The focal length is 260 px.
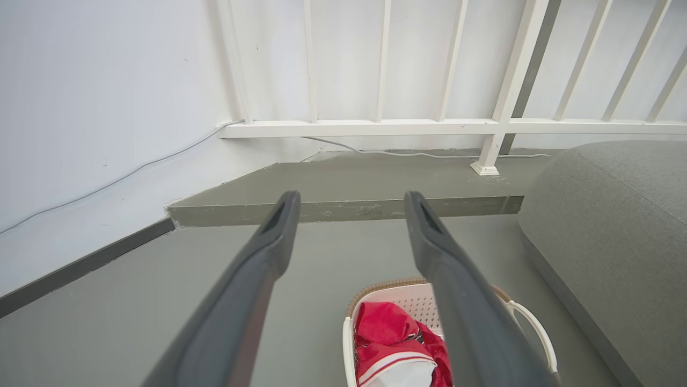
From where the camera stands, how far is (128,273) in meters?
0.63

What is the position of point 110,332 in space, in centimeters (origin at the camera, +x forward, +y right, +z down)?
(51.1, -47.3, 30.4)

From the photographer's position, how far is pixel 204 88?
2.221ft

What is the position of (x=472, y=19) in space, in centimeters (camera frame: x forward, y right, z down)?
(84.9, 43.1, -54.5)

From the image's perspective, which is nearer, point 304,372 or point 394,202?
point 304,372

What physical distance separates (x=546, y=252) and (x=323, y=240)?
520 mm

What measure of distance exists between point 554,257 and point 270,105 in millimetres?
851

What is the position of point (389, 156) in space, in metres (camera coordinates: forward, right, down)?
(1.003, 0.180, -0.109)

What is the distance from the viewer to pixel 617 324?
15.33 inches

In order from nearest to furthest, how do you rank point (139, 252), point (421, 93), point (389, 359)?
point (389, 359), point (139, 252), point (421, 93)

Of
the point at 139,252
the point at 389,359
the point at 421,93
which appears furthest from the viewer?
the point at 421,93

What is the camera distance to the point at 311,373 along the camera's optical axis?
0.46 m

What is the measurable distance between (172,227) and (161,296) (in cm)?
23.5

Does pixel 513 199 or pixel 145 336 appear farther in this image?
pixel 513 199

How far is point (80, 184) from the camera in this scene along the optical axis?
562 mm

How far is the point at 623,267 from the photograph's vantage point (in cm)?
38.6

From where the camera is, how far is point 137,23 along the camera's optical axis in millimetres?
529

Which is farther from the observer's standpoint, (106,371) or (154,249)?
(154,249)

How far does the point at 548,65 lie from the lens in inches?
35.46

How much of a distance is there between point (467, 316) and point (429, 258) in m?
0.02

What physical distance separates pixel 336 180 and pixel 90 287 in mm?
686

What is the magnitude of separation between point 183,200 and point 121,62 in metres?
0.38

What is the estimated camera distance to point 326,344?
50.2cm
